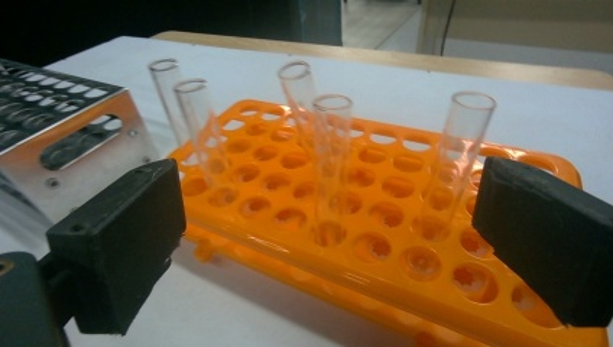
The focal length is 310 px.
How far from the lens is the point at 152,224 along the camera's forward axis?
0.243 ft

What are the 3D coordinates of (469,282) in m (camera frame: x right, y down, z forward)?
(0.072, 0.047, 0.136)

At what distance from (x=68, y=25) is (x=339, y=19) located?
5.266 ft

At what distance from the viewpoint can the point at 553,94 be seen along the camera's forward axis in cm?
32.0

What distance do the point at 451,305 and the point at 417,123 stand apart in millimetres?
213

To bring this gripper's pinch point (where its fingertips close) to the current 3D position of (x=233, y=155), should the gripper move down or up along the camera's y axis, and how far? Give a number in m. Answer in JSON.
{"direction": "up", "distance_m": 0.021}

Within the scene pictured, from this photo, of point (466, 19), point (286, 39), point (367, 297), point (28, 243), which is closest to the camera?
point (367, 297)

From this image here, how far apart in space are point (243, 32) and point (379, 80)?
46.56 inches

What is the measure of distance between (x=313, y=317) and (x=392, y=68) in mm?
334

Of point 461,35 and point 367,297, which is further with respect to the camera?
point 461,35

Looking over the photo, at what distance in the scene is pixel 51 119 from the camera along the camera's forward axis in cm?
22.6

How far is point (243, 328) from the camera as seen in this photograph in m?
0.17

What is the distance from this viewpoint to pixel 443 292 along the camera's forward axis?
0.425 ft

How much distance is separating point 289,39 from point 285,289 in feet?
5.30

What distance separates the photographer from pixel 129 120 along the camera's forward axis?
266 millimetres

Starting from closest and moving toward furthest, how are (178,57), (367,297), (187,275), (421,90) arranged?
(367,297), (187,275), (421,90), (178,57)

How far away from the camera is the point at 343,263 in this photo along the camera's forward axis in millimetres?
145

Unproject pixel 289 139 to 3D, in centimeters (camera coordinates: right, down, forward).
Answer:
(-1.1, -2.5, 22.2)

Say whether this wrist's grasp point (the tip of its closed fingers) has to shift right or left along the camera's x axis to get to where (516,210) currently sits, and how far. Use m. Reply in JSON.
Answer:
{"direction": "right", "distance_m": 0.041}

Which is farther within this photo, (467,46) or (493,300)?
(467,46)

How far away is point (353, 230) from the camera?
0.514 feet

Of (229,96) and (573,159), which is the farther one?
(229,96)

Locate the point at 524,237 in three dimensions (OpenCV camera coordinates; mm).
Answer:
(52, 15, 74)

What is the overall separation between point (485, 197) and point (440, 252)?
68 millimetres

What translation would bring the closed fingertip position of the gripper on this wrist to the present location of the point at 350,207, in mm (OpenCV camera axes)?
(16, 10, 59)

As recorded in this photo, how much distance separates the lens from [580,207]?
0.06 meters

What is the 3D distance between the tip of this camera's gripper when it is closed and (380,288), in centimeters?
5.4
